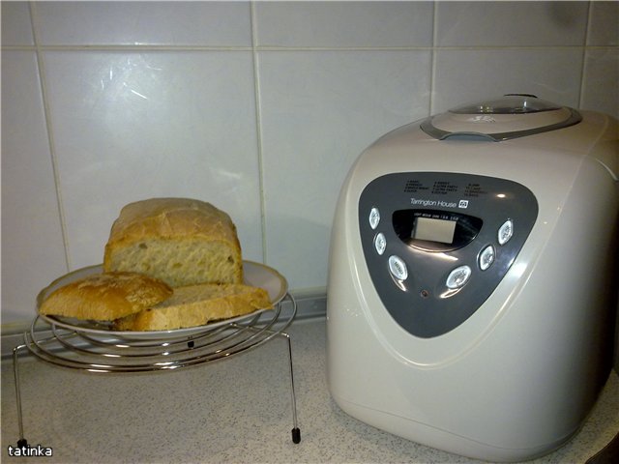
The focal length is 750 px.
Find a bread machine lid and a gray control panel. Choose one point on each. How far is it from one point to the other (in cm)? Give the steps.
Bread machine lid: at (500, 119), depth ≈ 62.9 cm
Gray control panel: at (440, 244), depth ≈ 58.4 cm
Gap in the image plane ≈ 12.0 cm
Depth gap = 62.9 - 58.4 = 4.5 cm
Distance = √(gap in the image plane² + depth gap²) = √(12.0² + 4.5²) = 12.8 cm
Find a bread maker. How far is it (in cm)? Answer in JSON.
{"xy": [478, 277], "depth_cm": 56.5}
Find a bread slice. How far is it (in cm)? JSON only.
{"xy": [198, 306], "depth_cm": 62.2}
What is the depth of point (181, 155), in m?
0.80
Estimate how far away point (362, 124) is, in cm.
84.6
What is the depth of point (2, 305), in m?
0.80
